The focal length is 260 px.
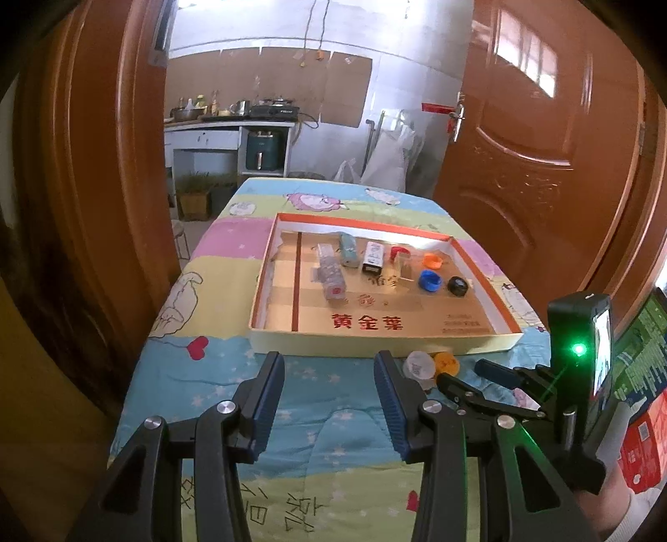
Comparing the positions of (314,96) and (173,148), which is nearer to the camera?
(173,148)

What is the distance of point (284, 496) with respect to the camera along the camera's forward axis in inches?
5.02

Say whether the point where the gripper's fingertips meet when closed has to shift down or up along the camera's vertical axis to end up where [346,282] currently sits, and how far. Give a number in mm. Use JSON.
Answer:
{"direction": "up", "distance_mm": 46}

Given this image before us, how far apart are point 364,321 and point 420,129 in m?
2.13

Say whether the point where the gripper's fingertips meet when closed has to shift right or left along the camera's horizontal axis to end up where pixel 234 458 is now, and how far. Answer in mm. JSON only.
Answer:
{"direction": "left", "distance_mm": 29}

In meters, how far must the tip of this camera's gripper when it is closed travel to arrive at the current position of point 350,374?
0.09

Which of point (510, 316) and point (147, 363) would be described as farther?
point (510, 316)

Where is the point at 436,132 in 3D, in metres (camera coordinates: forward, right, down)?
(1.573, 0.808, -1.219)

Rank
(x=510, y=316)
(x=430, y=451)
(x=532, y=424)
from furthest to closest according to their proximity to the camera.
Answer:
(x=510, y=316) > (x=532, y=424) > (x=430, y=451)

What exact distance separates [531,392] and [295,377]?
212 mm

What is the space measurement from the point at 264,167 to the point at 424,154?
109.6cm

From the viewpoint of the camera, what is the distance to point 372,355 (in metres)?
0.23

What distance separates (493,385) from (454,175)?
985 millimetres

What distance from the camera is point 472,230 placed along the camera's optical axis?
838 millimetres

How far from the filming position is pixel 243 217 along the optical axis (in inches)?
16.25

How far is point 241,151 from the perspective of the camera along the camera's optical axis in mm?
1441

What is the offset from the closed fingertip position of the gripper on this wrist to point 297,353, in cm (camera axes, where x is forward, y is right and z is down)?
(8.7, -3.0, 1.9)

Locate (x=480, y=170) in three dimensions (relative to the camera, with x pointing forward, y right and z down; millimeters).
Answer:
(758, 552, -451)

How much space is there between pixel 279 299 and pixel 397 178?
1394 millimetres

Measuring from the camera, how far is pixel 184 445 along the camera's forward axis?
0.06 m

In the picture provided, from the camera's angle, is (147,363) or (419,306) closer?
(147,363)

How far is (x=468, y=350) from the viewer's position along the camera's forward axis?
24.1 cm

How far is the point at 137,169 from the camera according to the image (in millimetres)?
157

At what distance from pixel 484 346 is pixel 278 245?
29.2 centimetres

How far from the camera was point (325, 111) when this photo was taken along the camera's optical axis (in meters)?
1.69

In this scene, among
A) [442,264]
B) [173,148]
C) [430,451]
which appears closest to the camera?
[430,451]

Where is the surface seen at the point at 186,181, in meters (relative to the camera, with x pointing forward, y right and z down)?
(1.607, -1.114, -0.840)
